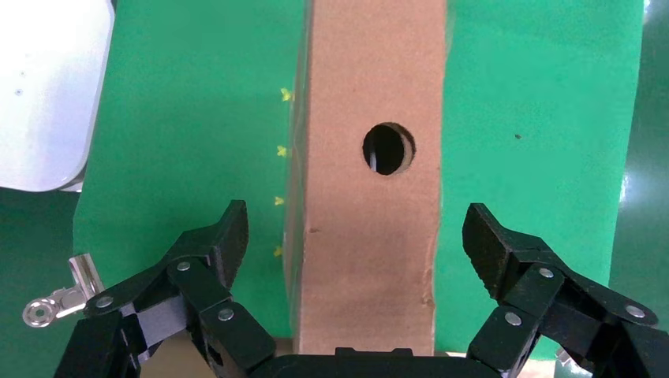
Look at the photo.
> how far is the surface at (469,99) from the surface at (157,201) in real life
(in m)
~0.372 m
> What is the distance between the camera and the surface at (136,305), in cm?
~8.9 cm
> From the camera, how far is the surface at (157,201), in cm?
~35.9 cm
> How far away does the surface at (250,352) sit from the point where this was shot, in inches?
~2.9 in
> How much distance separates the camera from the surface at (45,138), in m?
~0.379 m
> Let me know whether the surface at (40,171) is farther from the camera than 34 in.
No
